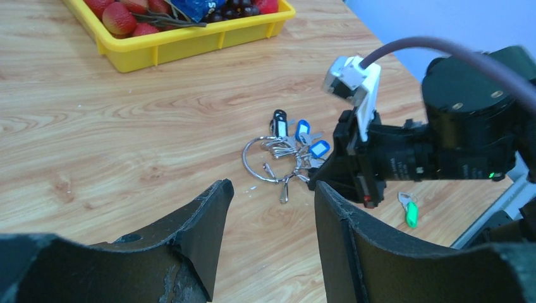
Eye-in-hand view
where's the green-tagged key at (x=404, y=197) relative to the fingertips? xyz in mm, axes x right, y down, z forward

(223, 55, 306)

